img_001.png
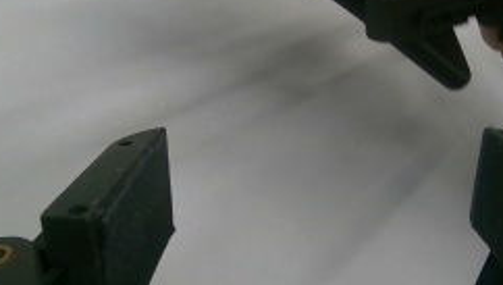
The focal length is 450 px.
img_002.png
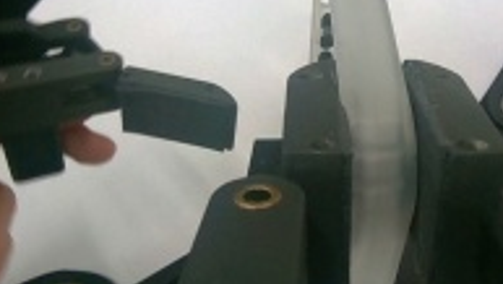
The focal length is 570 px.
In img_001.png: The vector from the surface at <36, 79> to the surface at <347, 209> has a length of 0.163 meters.
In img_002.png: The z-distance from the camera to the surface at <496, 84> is 0.228 meters.
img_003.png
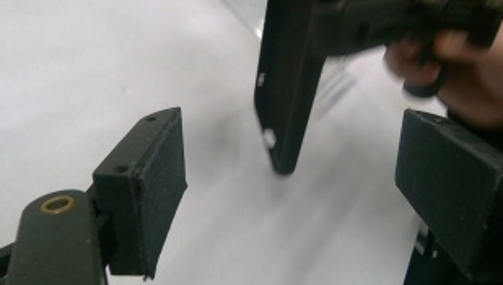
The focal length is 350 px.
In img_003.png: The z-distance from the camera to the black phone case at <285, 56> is 0.204 meters.
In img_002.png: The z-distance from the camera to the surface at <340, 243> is 0.079 meters.
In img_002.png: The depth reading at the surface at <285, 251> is 0.065 meters.
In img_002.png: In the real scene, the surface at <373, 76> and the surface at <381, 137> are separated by 0.013 meters, point to point.
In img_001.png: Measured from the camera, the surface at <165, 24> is 0.235 meters away.
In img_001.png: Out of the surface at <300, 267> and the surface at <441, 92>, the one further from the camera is the surface at <441, 92>.
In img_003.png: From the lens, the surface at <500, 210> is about 0.073 meters away.
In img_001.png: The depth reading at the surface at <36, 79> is 0.187 meters.
